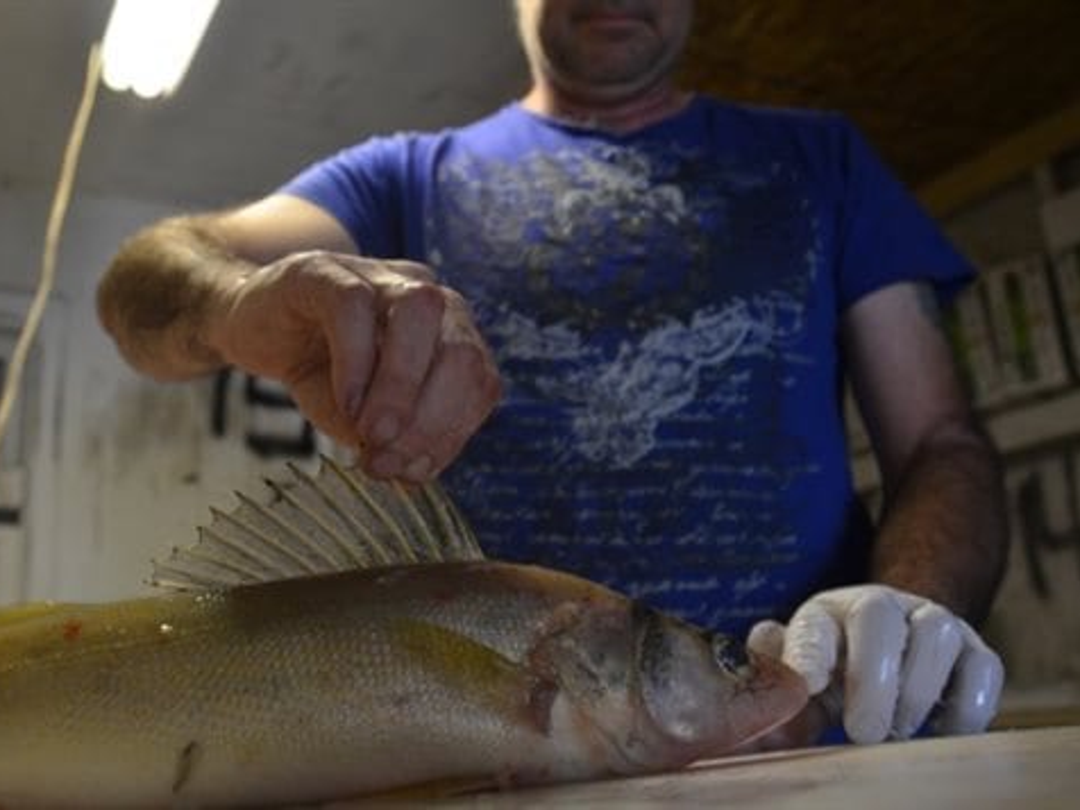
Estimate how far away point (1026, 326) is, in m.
2.555
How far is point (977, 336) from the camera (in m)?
2.674
